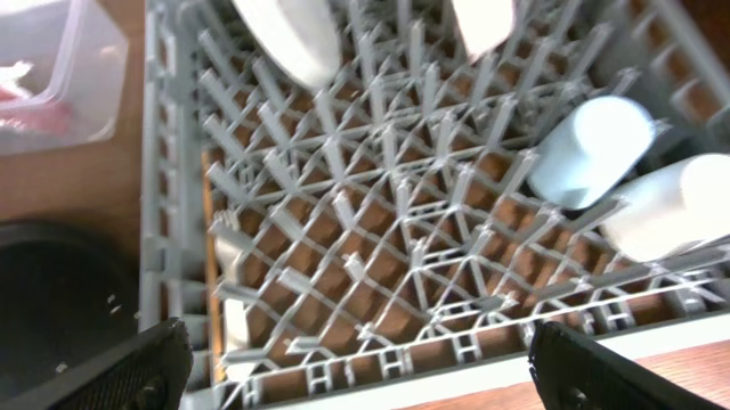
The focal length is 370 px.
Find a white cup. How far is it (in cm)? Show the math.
Pixel: (673, 218)
Endpoints: (656, 171), (686, 250)
Span in the image = sqrt((686 - 656)^2 + (250 - 171)^2) = 85 px
Actual span: about 6.6 cm
Distance from the camera = focal length * actual span / span in the image = 370 * 6.6 / 85 = 28.7 cm
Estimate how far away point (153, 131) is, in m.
0.344
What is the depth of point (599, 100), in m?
0.291
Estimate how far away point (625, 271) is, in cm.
29.6
